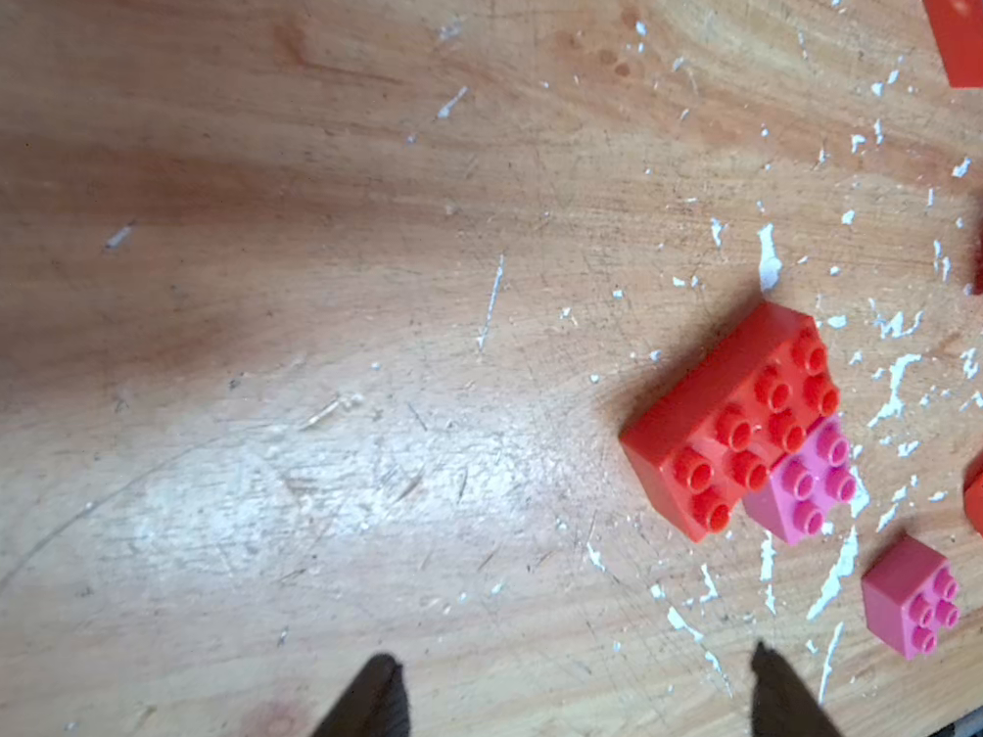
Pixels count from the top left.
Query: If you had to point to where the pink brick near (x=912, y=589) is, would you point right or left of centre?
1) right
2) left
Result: 1
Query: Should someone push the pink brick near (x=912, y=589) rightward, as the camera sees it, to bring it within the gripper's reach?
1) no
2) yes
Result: 1
